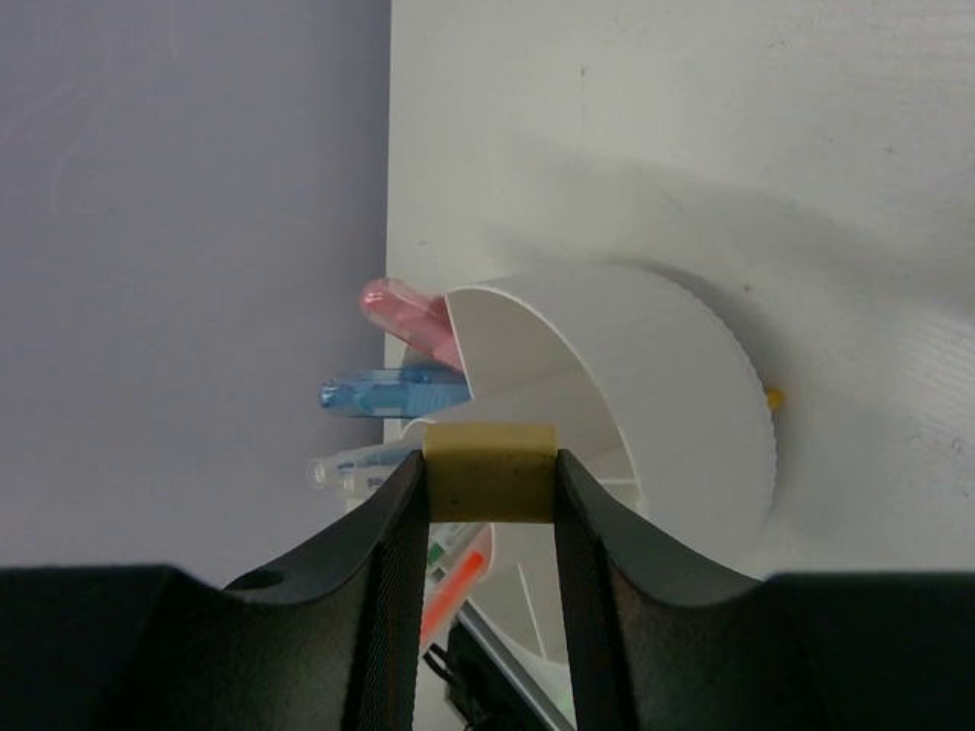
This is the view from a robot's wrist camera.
Please work out how wide the pink marker at [407, 312] is. -> 2.0 centimeters
Which object, the small tan eraser block or the pink marker at [407, 312], has more distance to the camera? -> The pink marker
How far does the pink marker at [407, 312] extend at its longest? -> 3.8 centimeters
